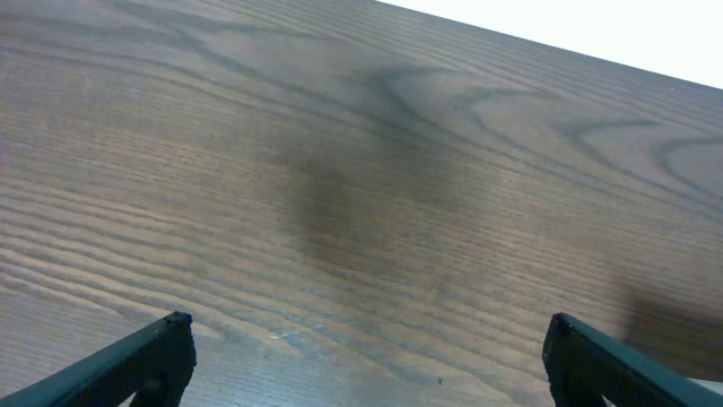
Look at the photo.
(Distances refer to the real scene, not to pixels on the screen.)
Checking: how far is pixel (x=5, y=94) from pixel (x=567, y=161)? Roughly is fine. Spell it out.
Fifty-one centimetres.
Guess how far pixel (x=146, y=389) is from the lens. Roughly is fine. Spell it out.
Eight centimetres.
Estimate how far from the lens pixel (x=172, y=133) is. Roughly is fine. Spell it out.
Thirty-two centimetres.
